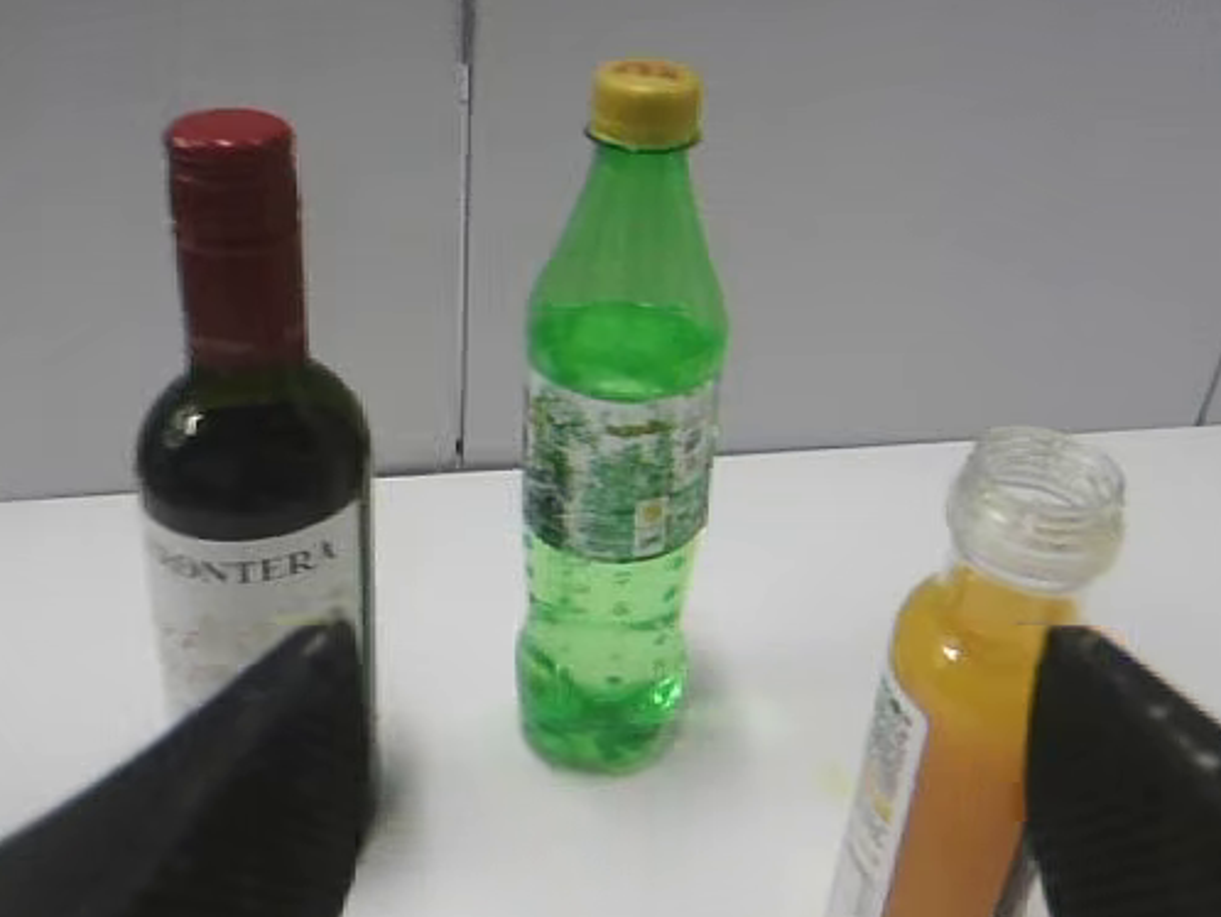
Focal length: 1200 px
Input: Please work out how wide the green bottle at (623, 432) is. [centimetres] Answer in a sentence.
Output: The estimated width of the green bottle at (623, 432) is 5.9 centimetres.
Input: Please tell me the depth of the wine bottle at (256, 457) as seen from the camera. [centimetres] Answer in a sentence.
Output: The distance between the lens and the wine bottle at (256, 457) is 32.4 centimetres.
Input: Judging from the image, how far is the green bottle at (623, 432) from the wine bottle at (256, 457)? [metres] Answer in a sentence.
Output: The wine bottle at (256, 457) lies at a distance from the green bottle at (623, 432) of about 0.104 metres.
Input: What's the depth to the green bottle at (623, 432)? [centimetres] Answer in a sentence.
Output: The camera sees the green bottle at (623, 432) at a depth of 36.0 centimetres.
